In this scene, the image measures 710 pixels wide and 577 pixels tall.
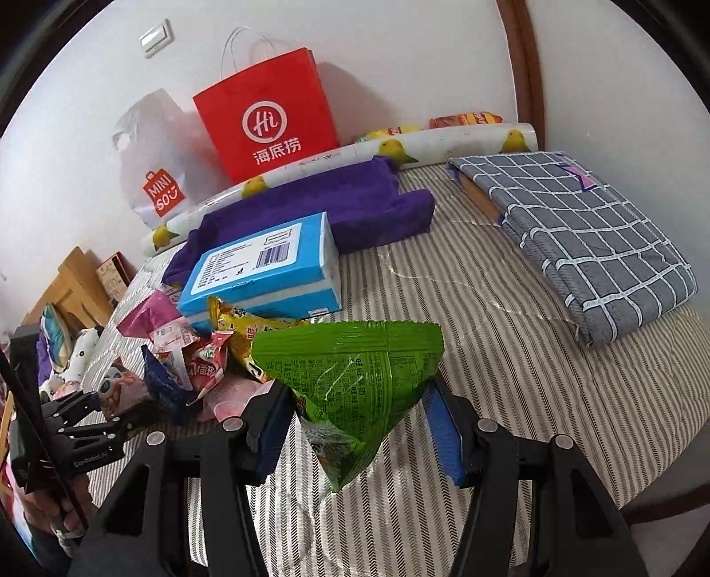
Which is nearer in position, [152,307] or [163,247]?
[152,307]

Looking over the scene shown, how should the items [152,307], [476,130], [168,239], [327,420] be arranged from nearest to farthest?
[327,420] < [152,307] < [476,130] < [168,239]

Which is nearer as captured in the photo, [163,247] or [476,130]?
[476,130]

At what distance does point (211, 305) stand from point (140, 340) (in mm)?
226

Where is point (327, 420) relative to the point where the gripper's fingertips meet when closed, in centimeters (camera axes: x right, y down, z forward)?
(-1.2, 0.4, -4.2)

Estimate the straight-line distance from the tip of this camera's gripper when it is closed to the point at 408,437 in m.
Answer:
0.06

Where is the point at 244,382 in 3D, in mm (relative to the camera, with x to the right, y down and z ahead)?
(-90, 63, 192)

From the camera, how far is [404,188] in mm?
392

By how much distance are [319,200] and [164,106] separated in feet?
1.30

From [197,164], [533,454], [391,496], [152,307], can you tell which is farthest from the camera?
[197,164]

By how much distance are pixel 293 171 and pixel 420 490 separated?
0.47 meters

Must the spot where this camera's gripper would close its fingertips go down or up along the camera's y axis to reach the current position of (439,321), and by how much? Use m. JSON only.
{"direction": "up", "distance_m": 0.021}

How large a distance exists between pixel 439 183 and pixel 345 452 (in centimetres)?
39.7

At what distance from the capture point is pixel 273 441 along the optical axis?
0.08m

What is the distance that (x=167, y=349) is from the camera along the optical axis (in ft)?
0.65

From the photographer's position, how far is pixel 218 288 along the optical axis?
215 mm

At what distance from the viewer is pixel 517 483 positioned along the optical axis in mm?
48

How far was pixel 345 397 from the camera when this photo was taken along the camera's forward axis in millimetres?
85

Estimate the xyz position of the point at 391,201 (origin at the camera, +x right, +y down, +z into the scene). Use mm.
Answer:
(33, -108, 279)

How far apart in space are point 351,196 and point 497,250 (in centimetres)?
23.5

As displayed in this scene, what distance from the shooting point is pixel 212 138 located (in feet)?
1.30

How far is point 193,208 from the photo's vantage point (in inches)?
17.54

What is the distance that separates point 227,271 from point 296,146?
0.33 m

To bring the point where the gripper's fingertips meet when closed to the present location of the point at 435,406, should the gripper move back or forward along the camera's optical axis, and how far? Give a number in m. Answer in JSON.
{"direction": "back", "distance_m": 0.036}

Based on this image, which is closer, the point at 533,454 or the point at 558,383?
the point at 533,454

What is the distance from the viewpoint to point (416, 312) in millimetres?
222

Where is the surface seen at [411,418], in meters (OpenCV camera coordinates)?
(0.033, 0.076, 0.163)
